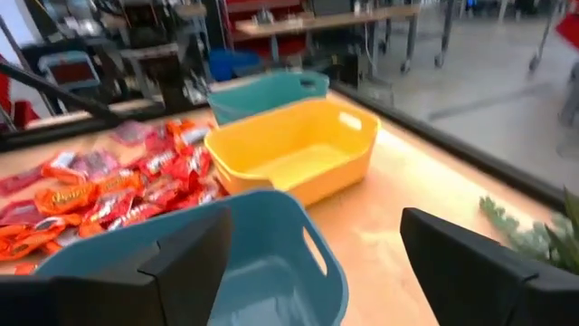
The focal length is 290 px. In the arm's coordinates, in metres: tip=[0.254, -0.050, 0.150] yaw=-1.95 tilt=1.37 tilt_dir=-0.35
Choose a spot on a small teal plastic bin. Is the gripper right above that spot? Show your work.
Small teal plastic bin: pixel (278, 291)
Where the gripper would land: below the image
Error right in the image ≈ -0.040 m
Error up in the image ≈ 0.062 m
Image right, in the arm's axes = (cos(yaw), sin(yaw)) = (cos(-1.95), sin(-1.95)) = (-0.370, -0.929)
Image up, in the arm's axes = (-sin(yaw), cos(yaw)) = (0.929, -0.370)
Move = error right × image right + error up × image up = -0.040 × (-0.370, -0.929) + 0.062 × (0.929, -0.370) = (0.072, 0.014) m
Goal = tip + move = (0.254, -0.050) + (0.072, 0.014) = (0.326, -0.036) m
Distance to move = √(0.072² + 0.014²) = 0.073 m
Lined up (within 0.02 m)? 0.073 ≥ 0.02, so no
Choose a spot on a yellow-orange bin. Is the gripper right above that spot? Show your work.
Yellow-orange bin: pixel (296, 149)
Where the gripper would land: below the image
Error right in the image ≈ -0.023 m
Error up in the image ≈ 0.327 m
Image right, in the arm's axes = (cos(yaw), sin(yaw)) = (cos(-1.95), sin(-1.95)) = (-0.370, -0.929)
Image up, in the arm's axes = (-sin(yaw), cos(yaw)) = (0.929, -0.370)
Move = error right × image right + error up × image up = -0.023 × (-0.370, -0.929) + 0.327 × (0.929, -0.370) = (0.312, -0.100) m
Goal = tip + move = (0.254, -0.050) + (0.312, -0.100) = (0.566, -0.150) m
Distance to move = √(0.312² + (-0.100)²) = 0.328 m
Lined up (within 0.02 m)? 0.328 ≥ 0.02, so no
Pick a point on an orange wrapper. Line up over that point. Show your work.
Orange wrapper: pixel (67, 199)
Where the gripper would land: below the image
Error right in the image ≈ -0.335 m
Error up in the image ≈ 0.226 m
Image right, in the arm's axes = (cos(yaw), sin(yaw)) = (cos(-1.95), sin(-1.95)) = (-0.370, -0.929)
Image up, in the arm's axes = (-sin(yaw), cos(yaw)) = (0.929, -0.370)
Move = error right × image right + error up × image up = -0.335 × (-0.370, -0.929) + 0.226 × (0.929, -0.370) = (0.334, 0.228) m
Goal = tip + move = (0.254, -0.050) + (0.334, 0.228) = (0.588, 0.178) m
Distance to move = √(0.334² + 0.228²) = 0.404 m
Already lined up (within 0.02 m)? 0.404 ≥ 0.02, so no
